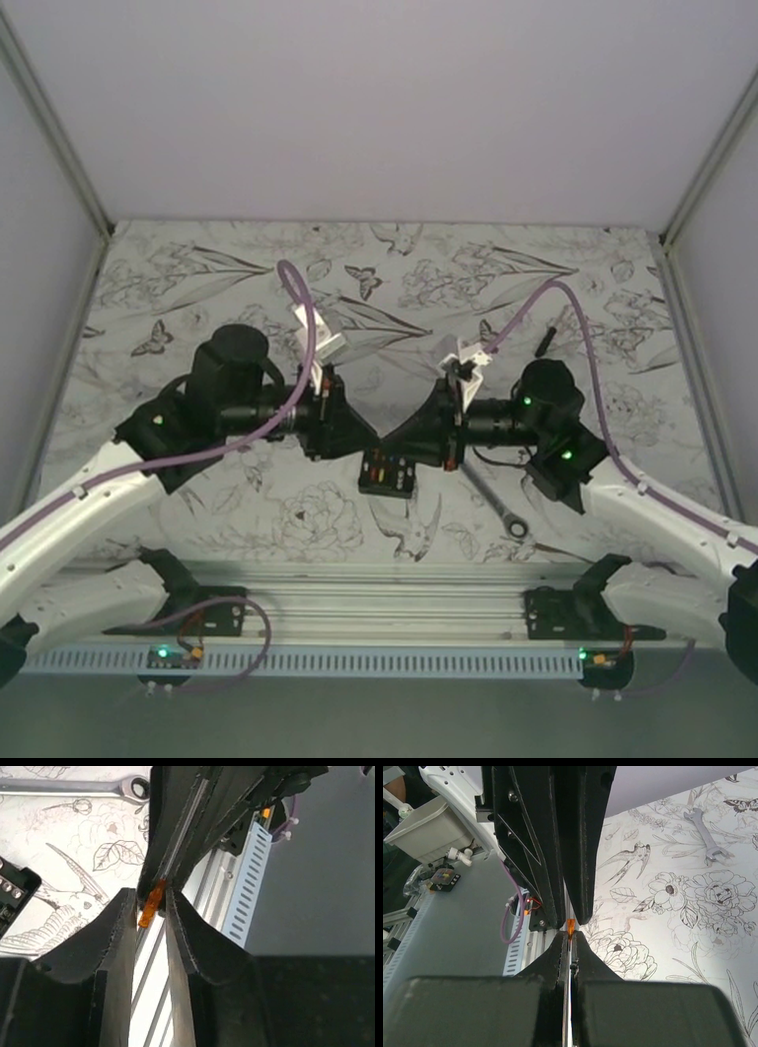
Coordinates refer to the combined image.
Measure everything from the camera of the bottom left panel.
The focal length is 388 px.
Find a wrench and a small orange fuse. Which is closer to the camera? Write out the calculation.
Wrench: at (45, 788), depth ≈ 41.0 cm
Small orange fuse: at (148, 908), depth ≈ 15.5 cm
Depths: 15.5 < 41.0
Closer: small orange fuse
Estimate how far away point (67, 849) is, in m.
0.409
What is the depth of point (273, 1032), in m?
0.030
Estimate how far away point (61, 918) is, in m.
0.386
